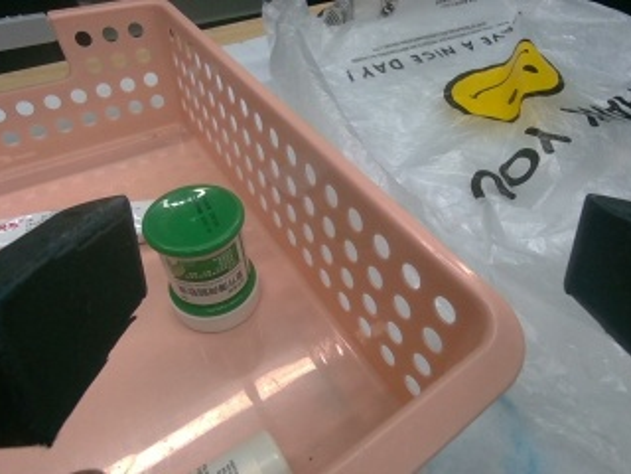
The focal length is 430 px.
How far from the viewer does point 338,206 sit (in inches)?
6.22

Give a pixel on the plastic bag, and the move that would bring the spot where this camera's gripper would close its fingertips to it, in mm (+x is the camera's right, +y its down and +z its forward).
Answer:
[547, 178], offset (140, -33, 161)

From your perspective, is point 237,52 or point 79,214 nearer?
point 79,214

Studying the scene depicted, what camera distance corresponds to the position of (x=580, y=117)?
298mm

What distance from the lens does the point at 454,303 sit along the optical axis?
11.9 centimetres

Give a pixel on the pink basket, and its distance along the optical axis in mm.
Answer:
[379,287], 152 mm

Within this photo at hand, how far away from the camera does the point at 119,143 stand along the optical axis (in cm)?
29.7

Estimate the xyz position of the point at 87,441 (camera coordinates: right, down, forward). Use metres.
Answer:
(-0.087, 0.078, 0.166)

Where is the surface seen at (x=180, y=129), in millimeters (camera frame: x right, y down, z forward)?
(-96, -77, 309)

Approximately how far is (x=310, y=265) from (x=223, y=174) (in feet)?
0.343

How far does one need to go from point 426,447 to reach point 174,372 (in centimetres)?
13.0

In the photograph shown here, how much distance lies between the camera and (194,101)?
0.896ft

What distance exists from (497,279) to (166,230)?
6.35 inches

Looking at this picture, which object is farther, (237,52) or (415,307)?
(237,52)

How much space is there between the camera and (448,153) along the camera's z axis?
0.288 m

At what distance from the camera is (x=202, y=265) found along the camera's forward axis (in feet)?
0.547

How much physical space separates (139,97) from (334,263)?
0.197 m

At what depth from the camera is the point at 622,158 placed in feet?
0.904

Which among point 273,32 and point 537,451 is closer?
point 537,451
